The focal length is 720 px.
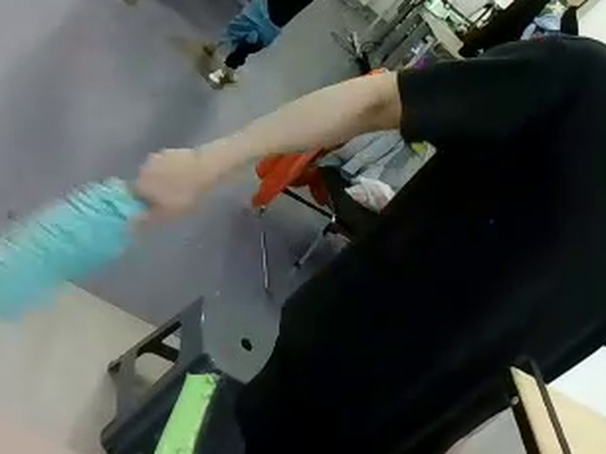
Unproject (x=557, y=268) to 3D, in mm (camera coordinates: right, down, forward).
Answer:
(296, 52, 804)

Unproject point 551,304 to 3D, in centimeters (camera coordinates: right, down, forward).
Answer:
(29.7, 9.7, 82.6)

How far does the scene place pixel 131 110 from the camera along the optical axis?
285.6cm

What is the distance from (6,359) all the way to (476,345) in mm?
1256

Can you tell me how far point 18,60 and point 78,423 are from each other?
1.487 metres

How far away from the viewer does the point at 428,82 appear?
30.89 inches

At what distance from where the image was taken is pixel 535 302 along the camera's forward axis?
0.822 meters

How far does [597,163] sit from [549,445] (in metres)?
0.364

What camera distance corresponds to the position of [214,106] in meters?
3.371

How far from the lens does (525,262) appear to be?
808 mm

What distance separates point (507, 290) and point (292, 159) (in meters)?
2.030

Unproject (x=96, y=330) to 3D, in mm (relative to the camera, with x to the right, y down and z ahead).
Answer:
(-574, 289, 1926)

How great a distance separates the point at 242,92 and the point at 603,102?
9.880 ft

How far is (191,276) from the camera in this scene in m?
2.429

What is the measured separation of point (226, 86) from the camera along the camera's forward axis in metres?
3.580

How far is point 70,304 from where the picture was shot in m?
1.925

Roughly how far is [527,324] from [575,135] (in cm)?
23.5

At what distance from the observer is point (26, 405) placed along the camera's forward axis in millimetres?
1611
